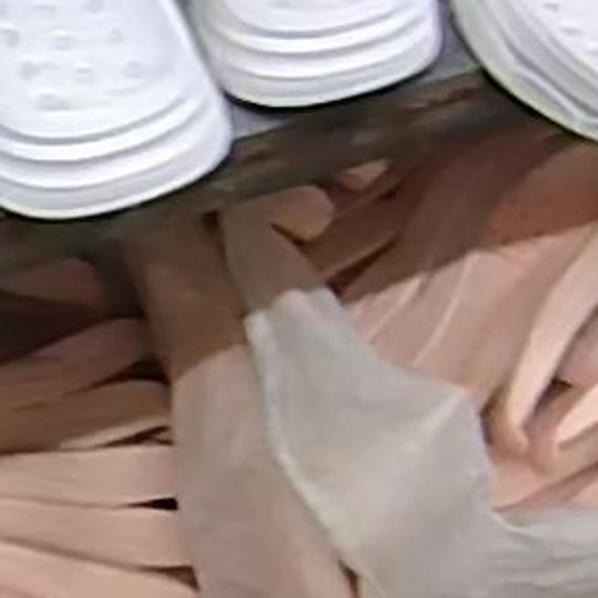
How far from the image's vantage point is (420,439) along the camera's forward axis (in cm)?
90.4

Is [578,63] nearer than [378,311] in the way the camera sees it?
Yes

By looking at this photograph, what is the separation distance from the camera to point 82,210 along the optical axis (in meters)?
0.524

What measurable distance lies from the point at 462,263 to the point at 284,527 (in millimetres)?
216

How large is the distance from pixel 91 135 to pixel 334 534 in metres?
0.442

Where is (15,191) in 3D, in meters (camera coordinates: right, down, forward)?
(-0.106, -0.040, 0.519)

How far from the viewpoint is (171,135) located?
1.705 ft

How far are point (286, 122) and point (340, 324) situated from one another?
0.316 meters

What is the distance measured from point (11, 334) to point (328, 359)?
1.229ft

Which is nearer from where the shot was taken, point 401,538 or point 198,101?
point 198,101

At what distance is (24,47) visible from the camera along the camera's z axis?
0.538 m

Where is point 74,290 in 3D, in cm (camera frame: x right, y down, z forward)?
(-17.9, -0.7, 111.4)

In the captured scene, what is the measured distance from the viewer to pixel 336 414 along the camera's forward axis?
882 millimetres

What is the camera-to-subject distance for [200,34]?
0.560 m

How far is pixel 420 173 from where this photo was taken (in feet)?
3.252

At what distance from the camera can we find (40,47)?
1.768ft

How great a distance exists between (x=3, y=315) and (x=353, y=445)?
1.197ft

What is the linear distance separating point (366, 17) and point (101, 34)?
4.14 inches

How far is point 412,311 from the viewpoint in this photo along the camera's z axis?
959mm

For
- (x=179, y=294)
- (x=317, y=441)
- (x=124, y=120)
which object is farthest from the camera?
(x=179, y=294)

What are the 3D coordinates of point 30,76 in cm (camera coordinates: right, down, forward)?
(-10.3, -8.5, 52.9)

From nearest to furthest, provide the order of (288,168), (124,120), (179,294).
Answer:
(124,120) < (288,168) < (179,294)

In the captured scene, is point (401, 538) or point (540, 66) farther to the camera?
point (401, 538)
